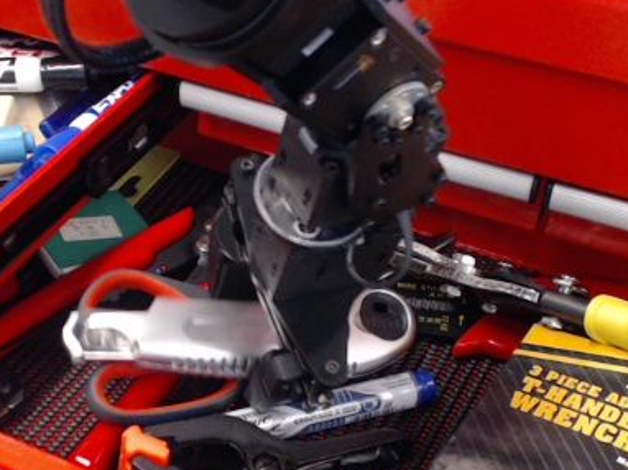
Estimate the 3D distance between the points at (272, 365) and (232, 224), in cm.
6.1
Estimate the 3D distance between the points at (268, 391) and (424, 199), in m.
0.100
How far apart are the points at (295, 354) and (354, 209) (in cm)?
8.7
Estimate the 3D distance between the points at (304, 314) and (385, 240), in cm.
4.1
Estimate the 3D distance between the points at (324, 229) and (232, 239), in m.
0.079
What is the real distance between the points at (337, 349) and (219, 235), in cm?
7.2
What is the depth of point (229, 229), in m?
0.390
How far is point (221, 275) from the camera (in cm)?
41.3
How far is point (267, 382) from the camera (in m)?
0.376
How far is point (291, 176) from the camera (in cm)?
31.5
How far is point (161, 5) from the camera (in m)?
0.205
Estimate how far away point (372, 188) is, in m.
0.294
